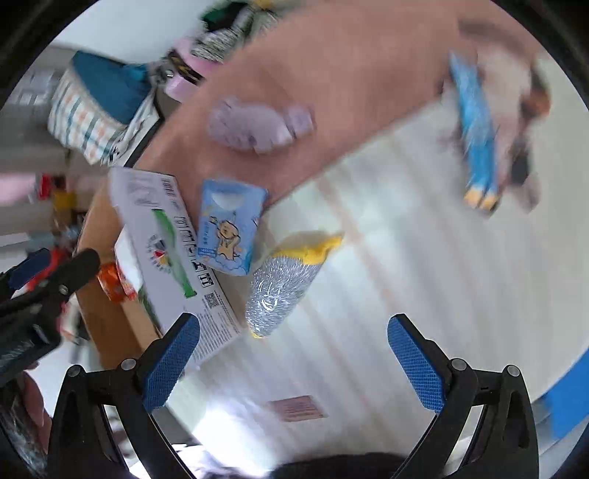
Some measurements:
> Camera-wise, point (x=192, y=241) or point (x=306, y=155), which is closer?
point (x=306, y=155)
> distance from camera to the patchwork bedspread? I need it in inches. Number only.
No patchwork bedspread in this image.
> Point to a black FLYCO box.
Not in frame.
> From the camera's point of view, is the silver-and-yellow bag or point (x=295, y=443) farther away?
point (x=295, y=443)
